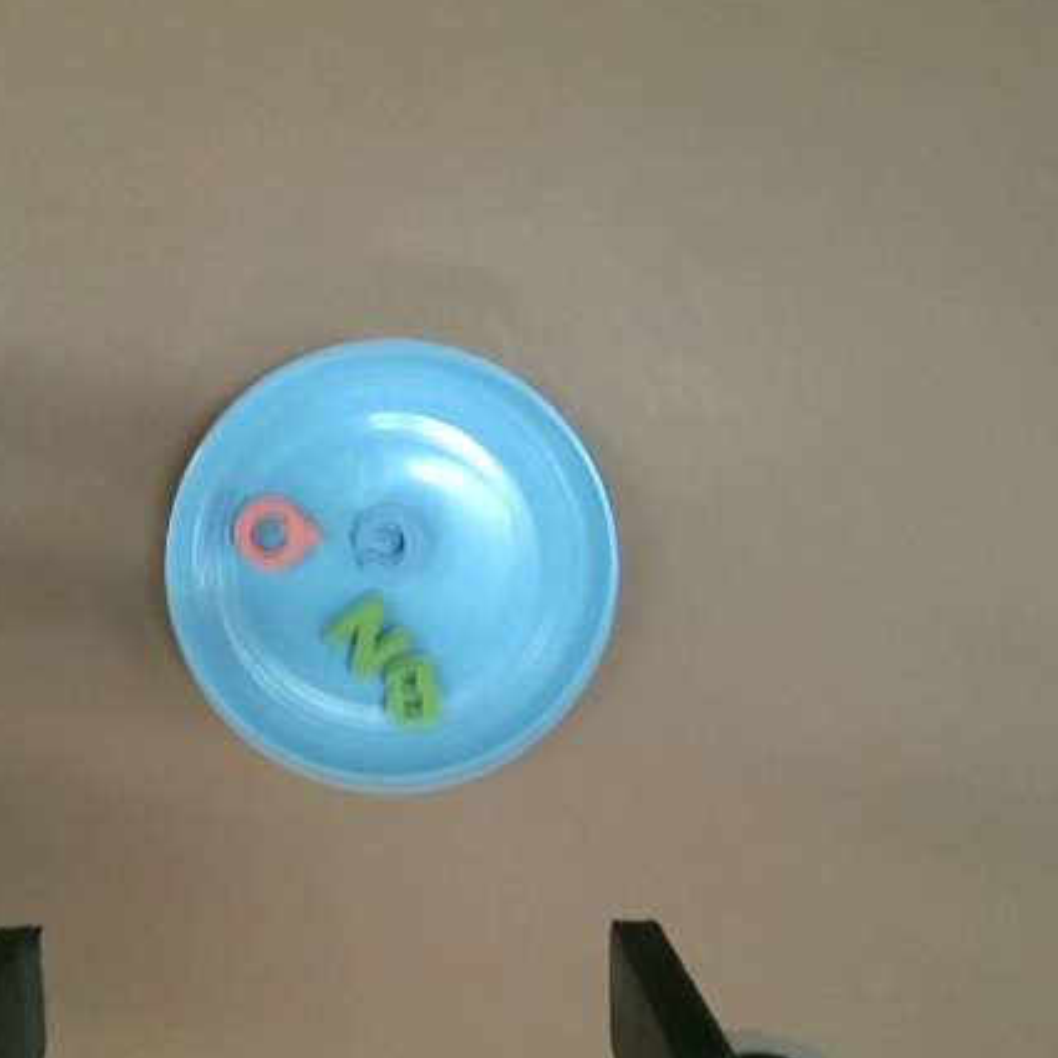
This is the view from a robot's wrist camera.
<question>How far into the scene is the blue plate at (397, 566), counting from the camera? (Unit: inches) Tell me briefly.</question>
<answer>In camera coordinates, the blue plate at (397, 566) has a depth of 17.2 in.</answer>
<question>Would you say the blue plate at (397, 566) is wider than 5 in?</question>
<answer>Yes.</answer>
